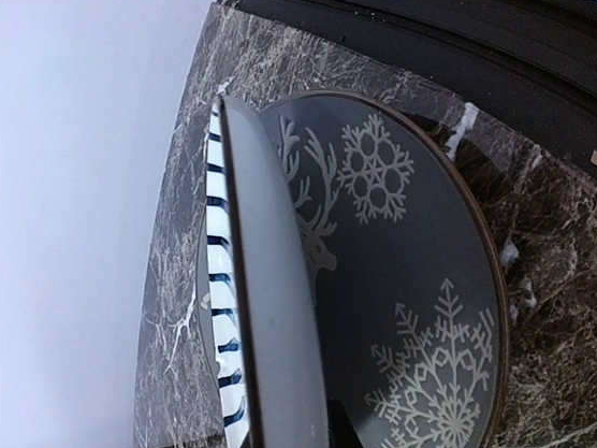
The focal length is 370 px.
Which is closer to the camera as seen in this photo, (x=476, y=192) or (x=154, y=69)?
(x=476, y=192)

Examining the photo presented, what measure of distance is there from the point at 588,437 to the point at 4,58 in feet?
1.570

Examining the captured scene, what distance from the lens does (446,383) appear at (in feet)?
0.362

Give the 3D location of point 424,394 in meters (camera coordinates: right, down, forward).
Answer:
(0.046, 0.062, 0.119)

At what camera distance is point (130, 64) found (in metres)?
0.333

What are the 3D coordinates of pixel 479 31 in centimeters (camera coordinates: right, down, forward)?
(7.4, -7.9, 12.4)

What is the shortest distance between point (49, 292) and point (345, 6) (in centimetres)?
50.7

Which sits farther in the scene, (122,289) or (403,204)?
(122,289)

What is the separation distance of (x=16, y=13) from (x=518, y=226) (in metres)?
0.414

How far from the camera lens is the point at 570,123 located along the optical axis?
0.331ft

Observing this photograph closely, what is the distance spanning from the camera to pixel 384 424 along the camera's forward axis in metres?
0.134

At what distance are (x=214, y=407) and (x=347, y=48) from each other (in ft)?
1.001

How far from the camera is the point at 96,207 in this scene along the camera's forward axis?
16.10 inches

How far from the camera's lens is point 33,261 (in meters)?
0.397

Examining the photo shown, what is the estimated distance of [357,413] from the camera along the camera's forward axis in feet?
0.487

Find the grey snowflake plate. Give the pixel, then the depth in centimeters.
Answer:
(418, 291), 12.4 centimeters

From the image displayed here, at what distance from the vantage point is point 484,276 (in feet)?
0.312

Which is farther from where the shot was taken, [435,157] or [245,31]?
[245,31]
